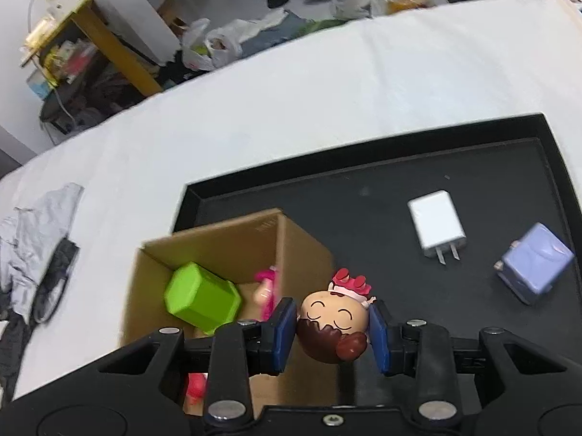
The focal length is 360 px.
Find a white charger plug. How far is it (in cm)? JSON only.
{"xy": [436, 221], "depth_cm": 29.1}
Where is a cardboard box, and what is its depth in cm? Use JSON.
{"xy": [238, 247], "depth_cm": 28.2}
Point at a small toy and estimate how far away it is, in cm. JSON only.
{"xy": [535, 260], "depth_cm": 22.5}
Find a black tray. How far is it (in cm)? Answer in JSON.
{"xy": [503, 173], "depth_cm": 30.9}
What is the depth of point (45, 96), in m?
1.243
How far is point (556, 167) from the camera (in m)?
0.274
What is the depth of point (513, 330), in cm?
24.6
